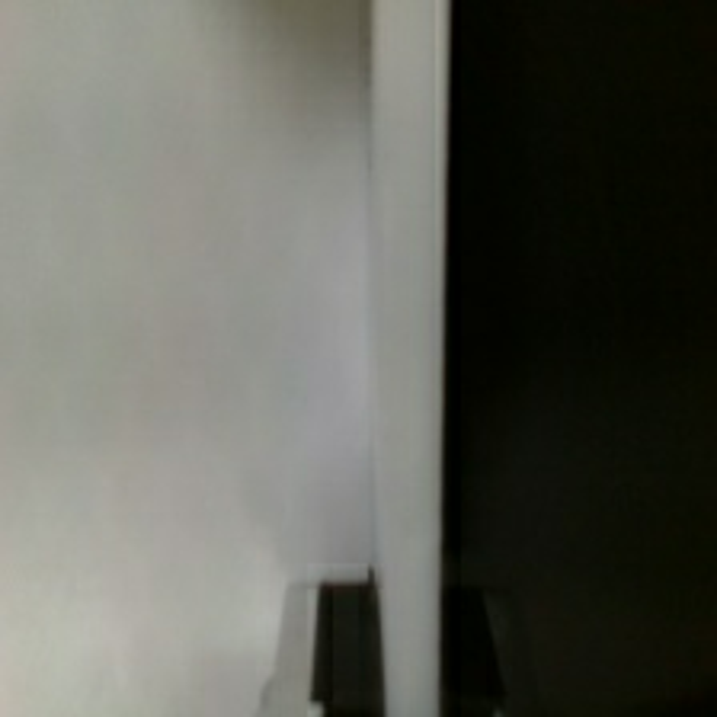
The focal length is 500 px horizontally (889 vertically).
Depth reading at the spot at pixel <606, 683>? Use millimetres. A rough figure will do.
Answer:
103 millimeters
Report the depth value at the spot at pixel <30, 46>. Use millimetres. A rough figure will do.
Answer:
90 millimeters
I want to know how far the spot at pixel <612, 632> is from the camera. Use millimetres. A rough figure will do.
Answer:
101 millimeters
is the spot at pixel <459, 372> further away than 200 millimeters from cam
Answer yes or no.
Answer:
no
